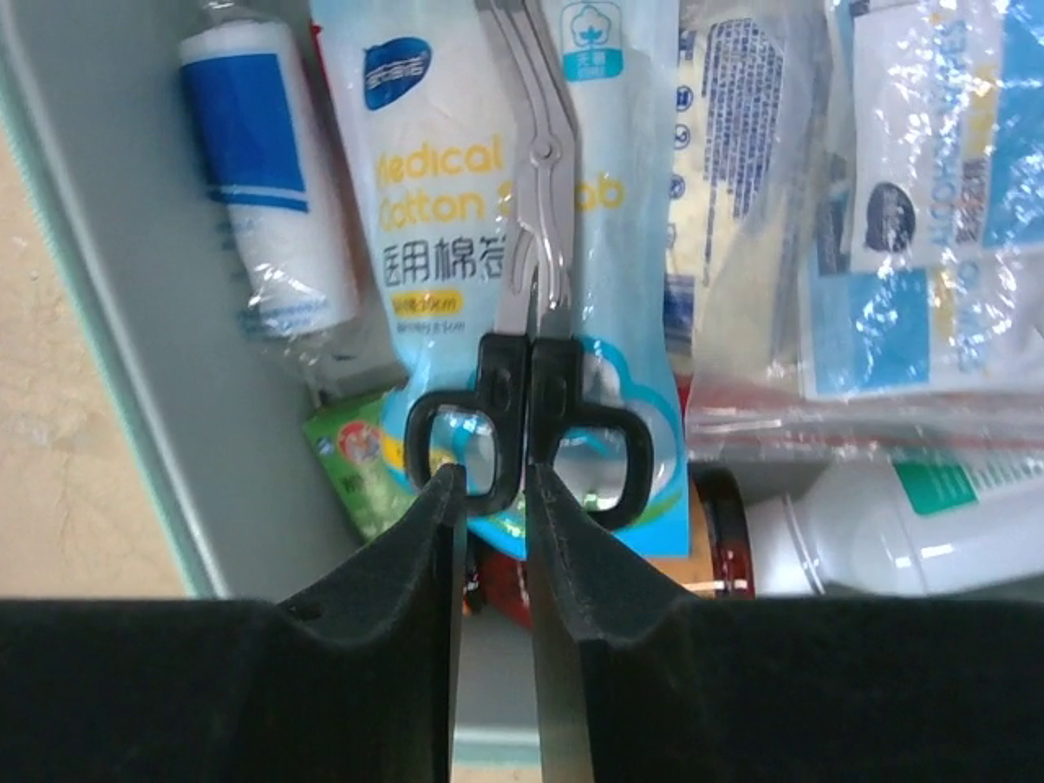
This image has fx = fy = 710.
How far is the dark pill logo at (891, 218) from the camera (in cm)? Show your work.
Real span ≈ 1.3 cm
Edges: (888, 252), (895, 185)
Span in the image = √((895 - 888)² + (252 - 185)²) = 67 px
Depth = focal length · real span / span in the image = 710 · 1.3 / 67 = 13.8 cm
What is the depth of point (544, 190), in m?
0.163
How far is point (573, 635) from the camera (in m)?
0.061
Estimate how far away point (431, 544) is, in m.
0.097
